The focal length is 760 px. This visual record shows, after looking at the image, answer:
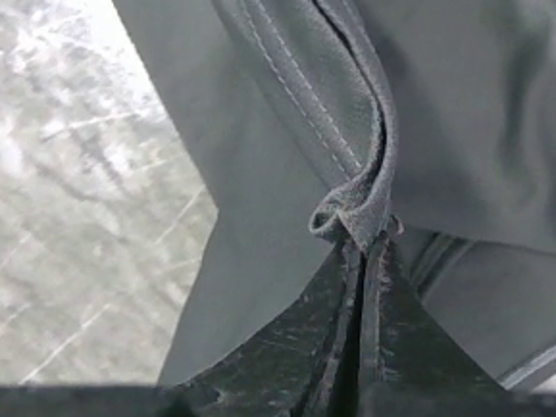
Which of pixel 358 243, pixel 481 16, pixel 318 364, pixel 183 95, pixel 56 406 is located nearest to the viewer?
pixel 56 406

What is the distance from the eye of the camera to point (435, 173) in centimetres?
27.0

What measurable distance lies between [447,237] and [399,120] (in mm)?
47

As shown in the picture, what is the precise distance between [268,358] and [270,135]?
0.203 m

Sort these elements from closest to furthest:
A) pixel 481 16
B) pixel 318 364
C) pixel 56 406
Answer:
pixel 56 406 → pixel 318 364 → pixel 481 16

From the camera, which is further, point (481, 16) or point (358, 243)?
point (481, 16)

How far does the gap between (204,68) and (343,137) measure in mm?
126

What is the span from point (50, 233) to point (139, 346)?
0.058 m

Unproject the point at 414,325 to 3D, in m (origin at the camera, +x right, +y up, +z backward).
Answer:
(0.018, -0.015, -0.098)

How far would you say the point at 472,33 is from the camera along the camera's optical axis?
0.861 feet

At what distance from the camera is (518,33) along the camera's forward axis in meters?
0.258

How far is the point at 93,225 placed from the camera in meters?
0.317

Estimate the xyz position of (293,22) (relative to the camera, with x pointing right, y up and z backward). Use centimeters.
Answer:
(0.4, 4.8, -19.5)

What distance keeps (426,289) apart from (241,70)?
0.353 ft

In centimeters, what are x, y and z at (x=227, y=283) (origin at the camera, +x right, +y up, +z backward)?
(-1.8, -2.9, -30.4)

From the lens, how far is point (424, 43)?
0.266 meters

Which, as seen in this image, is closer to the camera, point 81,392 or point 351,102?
point 81,392

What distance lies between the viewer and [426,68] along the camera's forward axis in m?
0.266

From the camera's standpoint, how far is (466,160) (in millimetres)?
269

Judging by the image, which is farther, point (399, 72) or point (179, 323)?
point (179, 323)

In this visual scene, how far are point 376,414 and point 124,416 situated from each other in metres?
0.011

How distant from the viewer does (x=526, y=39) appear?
258 mm

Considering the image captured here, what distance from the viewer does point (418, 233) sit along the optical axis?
27.8 cm
